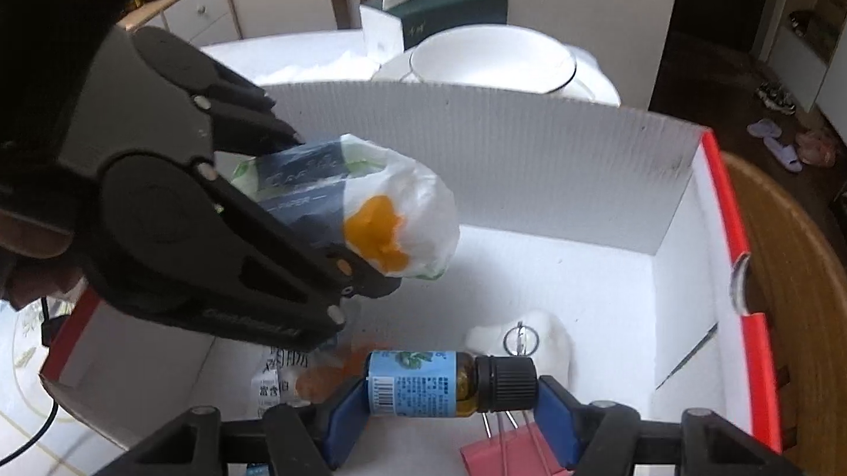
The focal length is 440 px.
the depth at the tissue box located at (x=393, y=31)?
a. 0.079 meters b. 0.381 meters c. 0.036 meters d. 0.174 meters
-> b. 0.381 meters
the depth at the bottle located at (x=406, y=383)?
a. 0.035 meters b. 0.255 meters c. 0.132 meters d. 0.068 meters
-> c. 0.132 meters
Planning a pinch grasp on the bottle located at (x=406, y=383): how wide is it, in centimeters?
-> 2.1 centimeters.
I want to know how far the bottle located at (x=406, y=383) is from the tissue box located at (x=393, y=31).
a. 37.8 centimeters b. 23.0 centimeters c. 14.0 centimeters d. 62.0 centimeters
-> a. 37.8 centimeters
